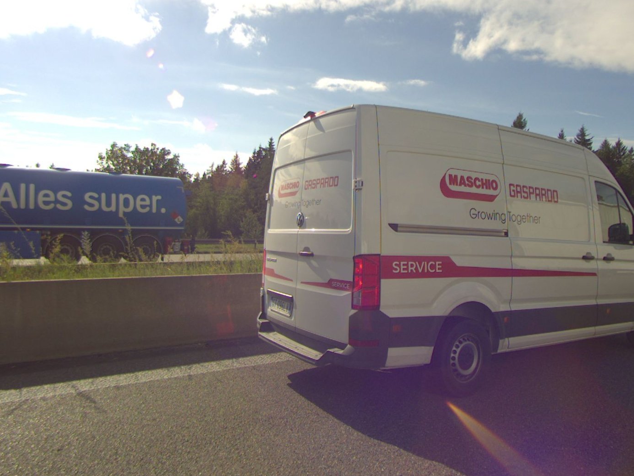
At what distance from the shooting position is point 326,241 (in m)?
3.44

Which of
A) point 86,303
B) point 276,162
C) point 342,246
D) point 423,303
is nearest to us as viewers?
point 276,162

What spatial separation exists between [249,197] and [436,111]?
2.06 m

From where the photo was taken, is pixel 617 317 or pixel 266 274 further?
pixel 617 317

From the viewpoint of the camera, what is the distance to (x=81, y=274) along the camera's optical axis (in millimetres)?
6268

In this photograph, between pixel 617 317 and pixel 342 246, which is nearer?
pixel 342 246

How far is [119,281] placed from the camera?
567 cm

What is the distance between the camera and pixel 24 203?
46.9 feet

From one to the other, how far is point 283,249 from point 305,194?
44 cm

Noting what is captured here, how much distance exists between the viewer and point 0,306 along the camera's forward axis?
4.97m

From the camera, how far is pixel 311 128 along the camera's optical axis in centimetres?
341

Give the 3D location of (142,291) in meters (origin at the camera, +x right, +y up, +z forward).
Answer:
(-2.26, -0.66, 5.81)

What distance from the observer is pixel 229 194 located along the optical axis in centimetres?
346

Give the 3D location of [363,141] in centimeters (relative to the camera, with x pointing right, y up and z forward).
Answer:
(38, 75, 368)

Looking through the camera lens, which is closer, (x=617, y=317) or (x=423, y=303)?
(x=423, y=303)

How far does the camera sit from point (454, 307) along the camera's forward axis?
411 centimetres

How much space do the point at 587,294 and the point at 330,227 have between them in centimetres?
357

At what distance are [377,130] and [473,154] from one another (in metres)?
1.18

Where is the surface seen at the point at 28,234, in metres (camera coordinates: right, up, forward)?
(-9.31, 0.11, 14.31)

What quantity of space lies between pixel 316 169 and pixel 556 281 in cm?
320

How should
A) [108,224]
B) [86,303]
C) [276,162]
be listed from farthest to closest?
1. [108,224]
2. [86,303]
3. [276,162]

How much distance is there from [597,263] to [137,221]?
48.2 ft

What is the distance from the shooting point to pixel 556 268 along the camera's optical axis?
16.4 ft
